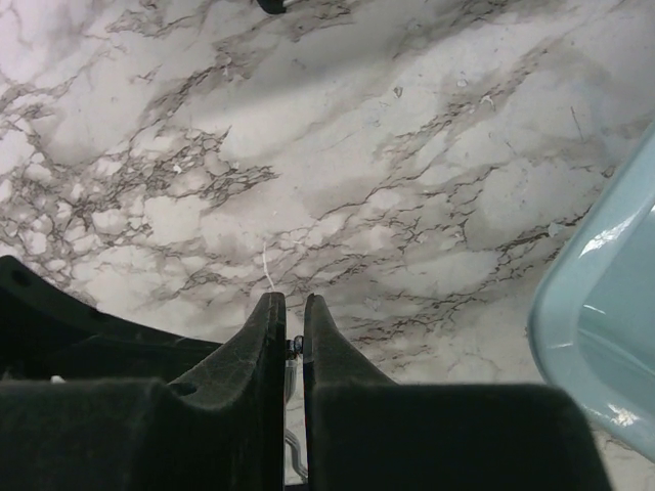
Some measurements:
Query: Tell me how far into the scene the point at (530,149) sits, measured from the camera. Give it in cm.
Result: 27.6 centimeters.
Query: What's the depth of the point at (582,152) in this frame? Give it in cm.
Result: 26.6 centimeters.
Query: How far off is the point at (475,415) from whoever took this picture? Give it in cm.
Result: 3.2 centimeters.
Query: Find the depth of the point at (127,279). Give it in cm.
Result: 37.5 centimeters.
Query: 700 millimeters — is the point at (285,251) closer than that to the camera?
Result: Yes.
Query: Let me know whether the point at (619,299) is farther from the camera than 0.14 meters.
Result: Yes.
